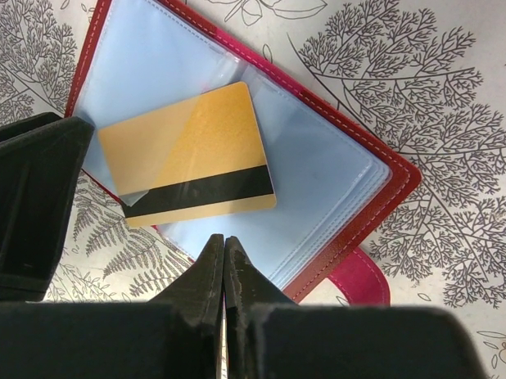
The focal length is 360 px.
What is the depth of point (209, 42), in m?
0.146
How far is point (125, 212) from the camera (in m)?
0.190
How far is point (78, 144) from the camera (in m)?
0.172
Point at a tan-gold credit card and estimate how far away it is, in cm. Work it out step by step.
Pixel: (183, 151)
Edge pixels: (170, 105), (206, 216)
Span in pixels = sqrt((206 - 170)**2 + (216 - 105)**2) = 117 px
True span ~ 5.4 cm
Distance from the camera = focal length * true span / span in pixels = 360 * 5.4 / 117 = 16.6 cm
